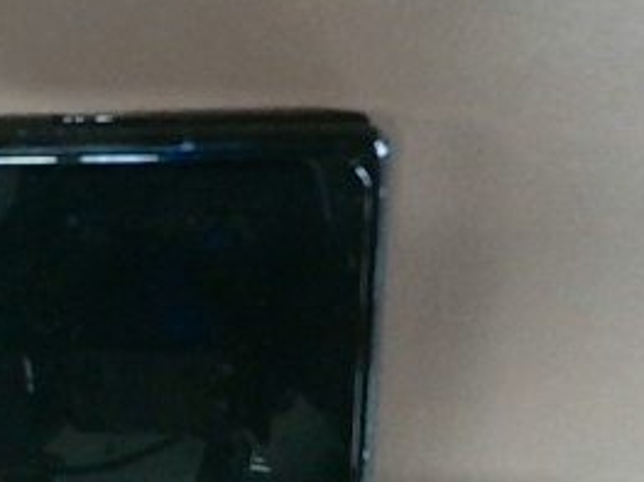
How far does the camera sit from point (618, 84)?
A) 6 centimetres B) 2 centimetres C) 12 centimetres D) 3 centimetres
C

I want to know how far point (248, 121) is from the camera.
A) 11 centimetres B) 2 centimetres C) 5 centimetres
A

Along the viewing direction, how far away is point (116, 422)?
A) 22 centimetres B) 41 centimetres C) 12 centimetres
C

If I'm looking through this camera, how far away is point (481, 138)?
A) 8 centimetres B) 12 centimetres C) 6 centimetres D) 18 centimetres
B

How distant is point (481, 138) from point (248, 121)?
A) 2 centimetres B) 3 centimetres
B

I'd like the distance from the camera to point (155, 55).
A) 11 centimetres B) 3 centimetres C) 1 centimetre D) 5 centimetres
A

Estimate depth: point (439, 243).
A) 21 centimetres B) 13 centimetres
B

